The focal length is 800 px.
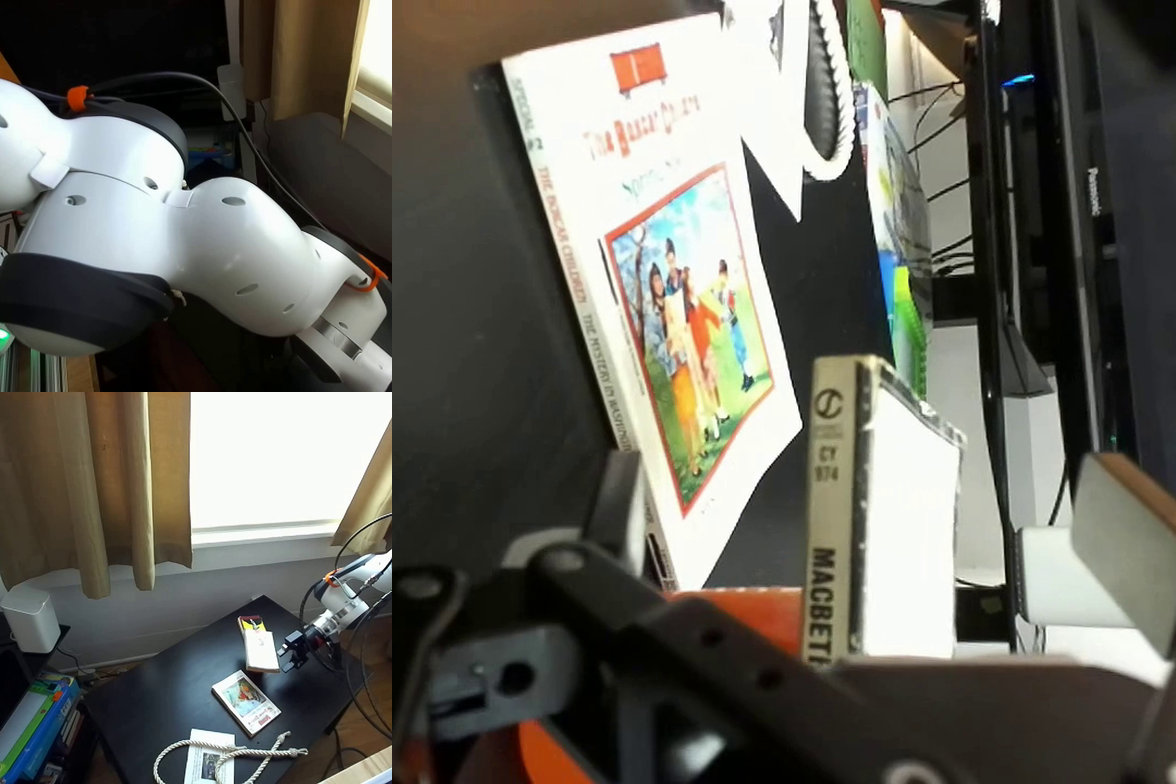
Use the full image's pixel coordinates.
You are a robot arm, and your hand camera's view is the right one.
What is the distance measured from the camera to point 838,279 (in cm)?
57.9

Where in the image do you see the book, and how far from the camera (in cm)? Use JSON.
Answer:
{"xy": [826, 514], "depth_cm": 16.0}

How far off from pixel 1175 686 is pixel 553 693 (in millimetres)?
79

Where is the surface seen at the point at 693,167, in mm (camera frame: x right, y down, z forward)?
(-36, -88, 312)

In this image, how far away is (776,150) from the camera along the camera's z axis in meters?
0.453

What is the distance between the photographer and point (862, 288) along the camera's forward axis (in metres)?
0.647

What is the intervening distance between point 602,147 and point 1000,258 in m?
0.866

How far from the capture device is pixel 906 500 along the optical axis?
187 mm

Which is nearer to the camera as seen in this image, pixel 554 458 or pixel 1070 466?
pixel 554 458

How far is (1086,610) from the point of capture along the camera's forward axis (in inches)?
32.09

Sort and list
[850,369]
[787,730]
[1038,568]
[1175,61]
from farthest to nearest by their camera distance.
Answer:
[1175,61] → [1038,568] → [850,369] → [787,730]

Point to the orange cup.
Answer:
(757, 612)

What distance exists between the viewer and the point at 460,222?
0.200 m

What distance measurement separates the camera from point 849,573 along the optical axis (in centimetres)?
15.8

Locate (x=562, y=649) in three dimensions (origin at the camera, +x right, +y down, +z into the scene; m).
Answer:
(-0.032, 0.037, 0.111)

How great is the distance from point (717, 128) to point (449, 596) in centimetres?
27.2

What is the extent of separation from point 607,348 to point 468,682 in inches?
6.07

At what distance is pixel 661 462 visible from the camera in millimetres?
277

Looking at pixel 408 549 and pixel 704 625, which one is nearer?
pixel 704 625
